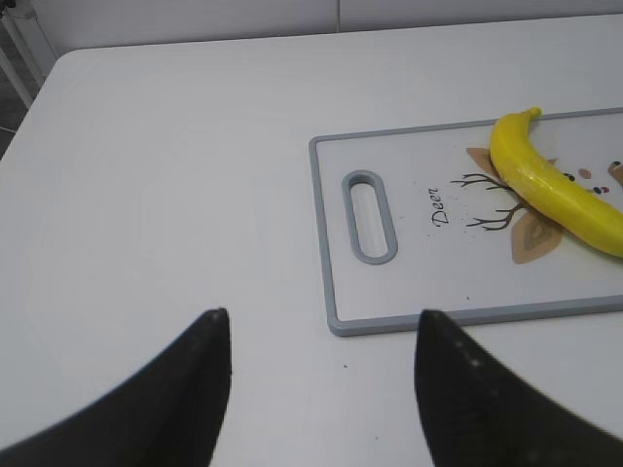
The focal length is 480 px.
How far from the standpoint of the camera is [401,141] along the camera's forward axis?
501 millimetres

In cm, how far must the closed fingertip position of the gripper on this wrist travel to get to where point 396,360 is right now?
25.4

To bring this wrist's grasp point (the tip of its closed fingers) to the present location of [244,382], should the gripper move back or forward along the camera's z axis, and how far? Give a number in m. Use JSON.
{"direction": "forward", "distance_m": 0.230}

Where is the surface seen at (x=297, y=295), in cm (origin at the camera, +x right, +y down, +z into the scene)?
(-1.4, 6.3, 39.4)

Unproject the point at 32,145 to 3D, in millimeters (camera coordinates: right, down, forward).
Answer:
(-312, -82, 534)

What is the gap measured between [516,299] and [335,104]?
0.973ft

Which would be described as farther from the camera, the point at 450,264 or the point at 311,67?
the point at 311,67

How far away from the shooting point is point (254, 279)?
40.6 centimetres

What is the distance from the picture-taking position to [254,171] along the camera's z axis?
0.490m

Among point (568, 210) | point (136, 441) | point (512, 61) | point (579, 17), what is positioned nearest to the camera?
point (136, 441)

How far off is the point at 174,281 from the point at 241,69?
319 mm

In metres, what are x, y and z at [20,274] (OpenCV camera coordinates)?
(-0.257, 0.049, 0.421)

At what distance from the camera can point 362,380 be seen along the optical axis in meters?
0.347

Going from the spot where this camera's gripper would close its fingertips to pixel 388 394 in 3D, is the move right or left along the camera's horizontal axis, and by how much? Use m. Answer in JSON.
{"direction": "right", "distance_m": 0.050}

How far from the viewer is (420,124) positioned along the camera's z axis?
0.524 m

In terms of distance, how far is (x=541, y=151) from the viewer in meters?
0.480

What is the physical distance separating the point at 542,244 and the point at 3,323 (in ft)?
1.480

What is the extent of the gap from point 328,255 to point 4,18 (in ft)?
4.901

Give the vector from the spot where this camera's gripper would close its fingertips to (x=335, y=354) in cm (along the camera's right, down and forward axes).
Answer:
(1.3, 7.0, 24.1)

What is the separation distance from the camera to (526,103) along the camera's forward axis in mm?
537

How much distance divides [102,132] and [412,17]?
42.8 cm

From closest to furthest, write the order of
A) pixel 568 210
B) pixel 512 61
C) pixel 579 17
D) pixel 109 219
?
pixel 568 210 < pixel 109 219 < pixel 512 61 < pixel 579 17

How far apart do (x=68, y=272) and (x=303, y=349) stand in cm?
22.0

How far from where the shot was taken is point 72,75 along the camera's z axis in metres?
0.621

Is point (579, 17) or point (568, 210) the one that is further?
point (579, 17)

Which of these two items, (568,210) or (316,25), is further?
(316,25)

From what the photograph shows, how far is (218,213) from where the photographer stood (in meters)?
0.456
